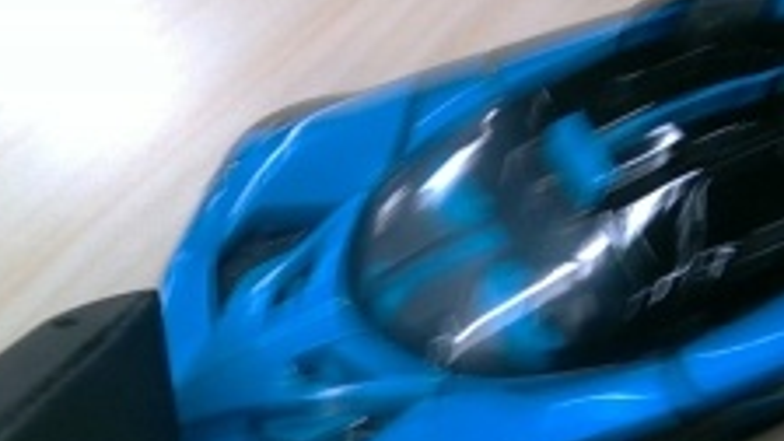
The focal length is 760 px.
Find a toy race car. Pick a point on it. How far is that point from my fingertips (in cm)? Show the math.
Where the fingertips would meet: at (530, 320), depth ≈ 11.4 cm
Toy race car: at (551, 260), depth ≈ 9.4 cm
Ahead = object depth − fingertip depth = 9.4 − 11.4 = -2.0 cm
Right of the fingertips ≈ 0.1 cm
Down from the fingertips ≈ -0.9 cm
Straight-line distance = √(ahead² + right² + down²) = √((-2.0)² + 0.1² + (-0.9)²) = 2.2 cm
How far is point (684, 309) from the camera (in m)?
0.091
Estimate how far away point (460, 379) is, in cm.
9.0
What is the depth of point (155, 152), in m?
0.143
